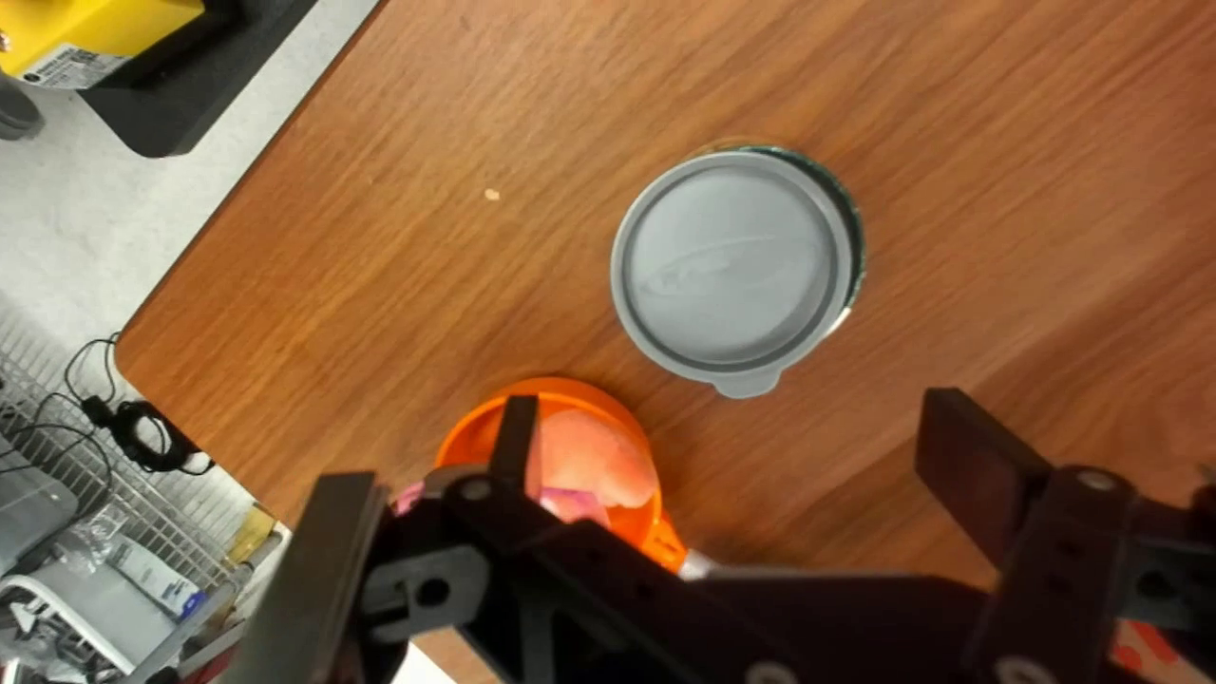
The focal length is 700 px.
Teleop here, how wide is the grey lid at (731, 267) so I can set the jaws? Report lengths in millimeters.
around 71 mm
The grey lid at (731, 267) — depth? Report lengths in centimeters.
around 20.1 cm
